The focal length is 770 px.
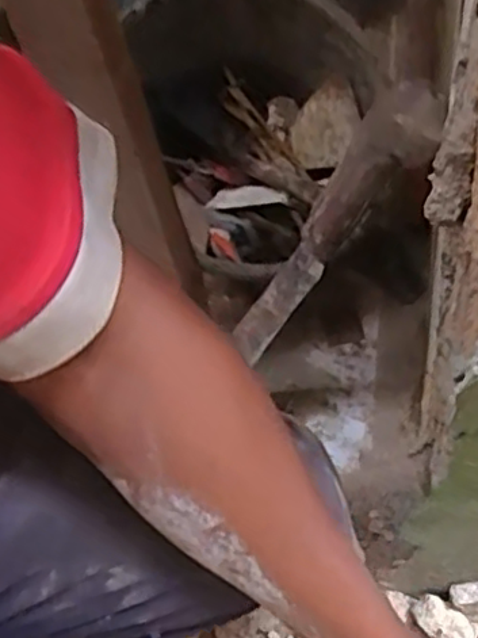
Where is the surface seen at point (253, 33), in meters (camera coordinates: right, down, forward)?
(0.021, -0.286, 0.862)

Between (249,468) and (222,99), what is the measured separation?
1.986 ft

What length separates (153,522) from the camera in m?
0.369

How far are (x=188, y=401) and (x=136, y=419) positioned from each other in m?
0.024

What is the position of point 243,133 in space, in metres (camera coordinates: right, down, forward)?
(0.009, -0.194, 0.891)

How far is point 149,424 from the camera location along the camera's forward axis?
1.123ft

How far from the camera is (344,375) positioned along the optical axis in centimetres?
84.3

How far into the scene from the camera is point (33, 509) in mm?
432

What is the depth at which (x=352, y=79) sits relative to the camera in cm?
82.0

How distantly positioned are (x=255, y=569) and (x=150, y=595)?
0.098 metres

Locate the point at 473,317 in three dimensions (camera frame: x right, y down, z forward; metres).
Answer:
(0.120, 0.000, 0.388)

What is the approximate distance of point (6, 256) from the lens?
280 millimetres

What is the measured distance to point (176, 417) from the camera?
1.132 ft

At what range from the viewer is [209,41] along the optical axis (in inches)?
34.24

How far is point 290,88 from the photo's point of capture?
90.6cm
